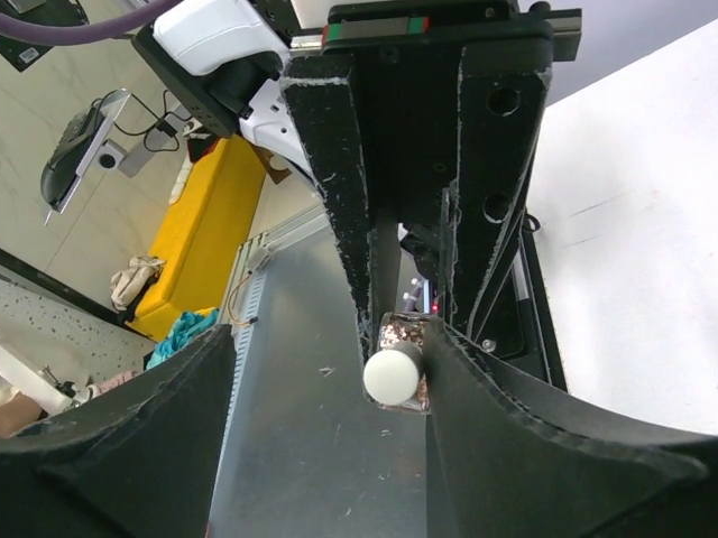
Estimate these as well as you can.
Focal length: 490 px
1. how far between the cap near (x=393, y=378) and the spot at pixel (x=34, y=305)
Close to 254.5 centimeters.
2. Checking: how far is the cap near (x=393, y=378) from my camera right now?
Roughly 13.9 centimeters from the viewpoint.
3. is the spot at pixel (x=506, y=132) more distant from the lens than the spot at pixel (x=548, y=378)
Nope.
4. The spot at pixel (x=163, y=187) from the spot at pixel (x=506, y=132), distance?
About 310.4 centimeters.
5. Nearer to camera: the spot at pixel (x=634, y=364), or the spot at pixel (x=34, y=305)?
Should be the spot at pixel (x=634, y=364).
